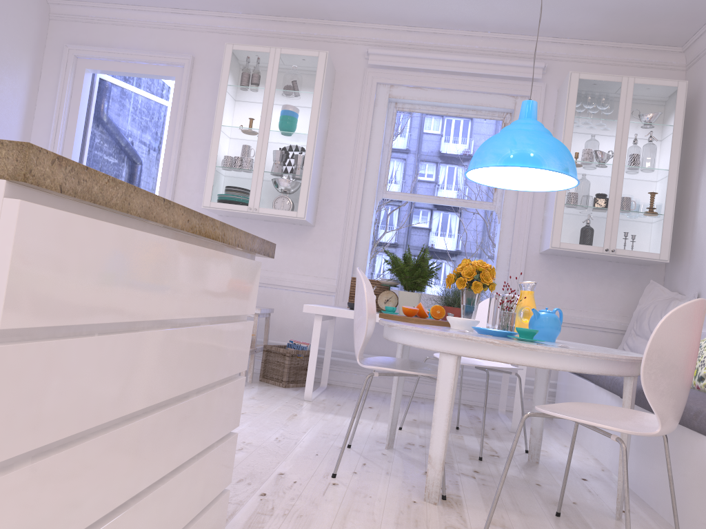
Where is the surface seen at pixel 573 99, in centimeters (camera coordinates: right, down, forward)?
(160, -120, 444)

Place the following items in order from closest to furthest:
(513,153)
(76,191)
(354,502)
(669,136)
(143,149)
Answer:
(76,191) < (354,502) < (513,153) < (669,136) < (143,149)

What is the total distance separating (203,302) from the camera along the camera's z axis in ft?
4.24

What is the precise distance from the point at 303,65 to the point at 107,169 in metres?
2.29

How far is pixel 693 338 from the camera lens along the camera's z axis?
69.3 inches

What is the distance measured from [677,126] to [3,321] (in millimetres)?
4664

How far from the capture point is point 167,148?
17.2 ft

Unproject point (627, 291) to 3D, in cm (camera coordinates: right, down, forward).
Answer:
(210, 20, 469)

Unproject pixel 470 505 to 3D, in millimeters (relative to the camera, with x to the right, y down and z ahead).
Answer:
(438, 898, 2279)

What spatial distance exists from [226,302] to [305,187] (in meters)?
3.25

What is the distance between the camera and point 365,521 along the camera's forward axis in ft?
6.47

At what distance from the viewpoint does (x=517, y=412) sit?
12.4 feet

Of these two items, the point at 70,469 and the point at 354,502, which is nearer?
the point at 70,469

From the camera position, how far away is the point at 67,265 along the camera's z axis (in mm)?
788

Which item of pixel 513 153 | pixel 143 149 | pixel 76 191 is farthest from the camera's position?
pixel 143 149

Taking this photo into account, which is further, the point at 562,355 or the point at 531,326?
the point at 531,326

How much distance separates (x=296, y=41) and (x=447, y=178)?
5.60 ft

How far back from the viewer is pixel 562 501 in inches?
89.4

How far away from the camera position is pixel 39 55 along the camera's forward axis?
5317 millimetres

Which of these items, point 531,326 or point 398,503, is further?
point 531,326

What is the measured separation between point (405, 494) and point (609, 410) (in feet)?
2.63

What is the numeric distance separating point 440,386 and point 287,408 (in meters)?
1.61

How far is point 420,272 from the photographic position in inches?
169
